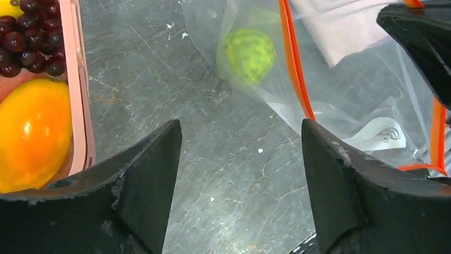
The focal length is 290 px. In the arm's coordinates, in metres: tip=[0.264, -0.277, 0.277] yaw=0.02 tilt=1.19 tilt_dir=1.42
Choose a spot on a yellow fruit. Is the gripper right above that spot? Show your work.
Yellow fruit: at (35, 113)
Spot straight below the gripper: (164, 152)
Error right in the image ~ -0.132 m
Error up in the image ~ 0.029 m
Image right, in the arm's axes = (cos(yaw), sin(yaw)) = (cos(0.02), sin(0.02)) = (1.000, 0.020)
Image up, in the arm's axes = (-sin(yaw), cos(yaw)) = (-0.020, 1.000)
Move = error right * image right + error up * image up = -0.132 * (1.000, 0.020) + 0.029 * (-0.020, 1.000) = (-0.133, 0.026) m
New position = tip + move = (0.264, -0.277) + (-0.133, 0.026) = (0.131, -0.251) m
Length of the move = sqrt((-0.133)**2 + 0.026**2) = 0.136 m
Lined up (within 0.02 m)? 0.136 >= 0.02, so no
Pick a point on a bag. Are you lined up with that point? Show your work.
Bag: at (317, 58)
Spot straight below the gripper: (164, 152)
Error right in the image ~ 0.251 m
Error up in the image ~ 0.165 m
Image right, in the arm's axes = (cos(yaw), sin(yaw)) = (cos(0.02), sin(0.02)) = (1.000, 0.020)
Image up, in the arm's axes = (-sin(yaw), cos(yaw)) = (-0.020, 1.000)
Move = error right * image right + error up * image up = 0.251 * (1.000, 0.020) + 0.165 * (-0.020, 1.000) = (0.248, 0.170) m
New position = tip + move = (0.264, -0.277) + (0.248, 0.170) = (0.512, -0.107) m
Length of the move = sqrt(0.248**2 + 0.170**2) = 0.301 m
Lined up (within 0.02 m)? 0.301 >= 0.02, so no
